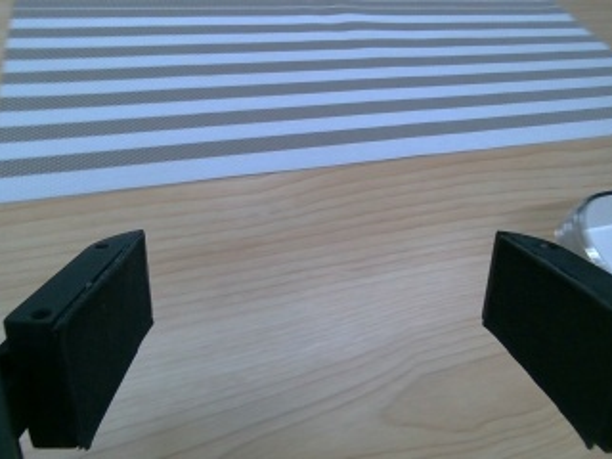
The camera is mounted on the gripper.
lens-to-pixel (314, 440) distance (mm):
141
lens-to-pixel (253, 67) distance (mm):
257
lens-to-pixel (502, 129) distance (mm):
266
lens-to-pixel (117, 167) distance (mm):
193
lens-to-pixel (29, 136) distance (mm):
193
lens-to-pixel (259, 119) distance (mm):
230
